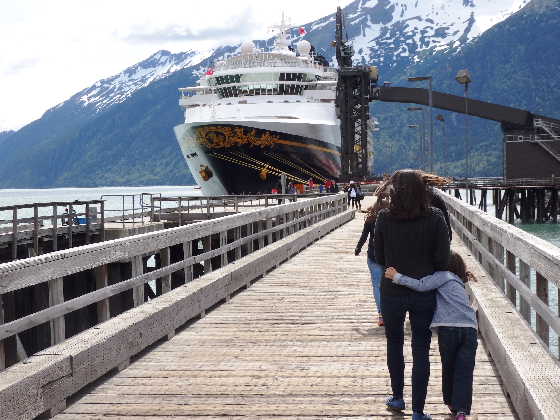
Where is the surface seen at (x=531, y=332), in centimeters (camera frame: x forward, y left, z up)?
(511, -193, -94)

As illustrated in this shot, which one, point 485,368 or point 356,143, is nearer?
point 485,368

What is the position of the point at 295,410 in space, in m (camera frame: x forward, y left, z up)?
(4.71, -0.11, -1.41)

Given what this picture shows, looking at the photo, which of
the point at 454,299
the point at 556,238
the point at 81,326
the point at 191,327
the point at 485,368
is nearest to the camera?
the point at 454,299

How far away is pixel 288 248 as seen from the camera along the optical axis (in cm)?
1398

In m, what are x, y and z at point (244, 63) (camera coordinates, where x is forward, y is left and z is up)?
(58.93, 3.10, 12.86)

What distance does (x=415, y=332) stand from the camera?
430 cm

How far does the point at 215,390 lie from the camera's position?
5.21m

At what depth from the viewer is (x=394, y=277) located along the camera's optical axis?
418cm

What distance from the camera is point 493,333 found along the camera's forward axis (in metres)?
5.49

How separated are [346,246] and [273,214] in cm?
424

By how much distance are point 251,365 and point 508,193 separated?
66236 millimetres

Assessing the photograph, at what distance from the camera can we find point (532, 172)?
69101mm

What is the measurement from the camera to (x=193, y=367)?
5.87 m

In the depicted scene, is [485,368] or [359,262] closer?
[485,368]

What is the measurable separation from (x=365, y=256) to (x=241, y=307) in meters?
6.12

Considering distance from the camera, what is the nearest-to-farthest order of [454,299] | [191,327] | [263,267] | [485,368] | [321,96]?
[454,299]
[485,368]
[191,327]
[263,267]
[321,96]

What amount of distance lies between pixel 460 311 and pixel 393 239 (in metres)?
0.61

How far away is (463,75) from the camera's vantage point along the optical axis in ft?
129

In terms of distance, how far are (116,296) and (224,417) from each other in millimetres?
11621

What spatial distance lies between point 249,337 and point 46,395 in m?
2.74

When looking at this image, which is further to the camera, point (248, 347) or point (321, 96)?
point (321, 96)

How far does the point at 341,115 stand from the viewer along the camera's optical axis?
59706 millimetres
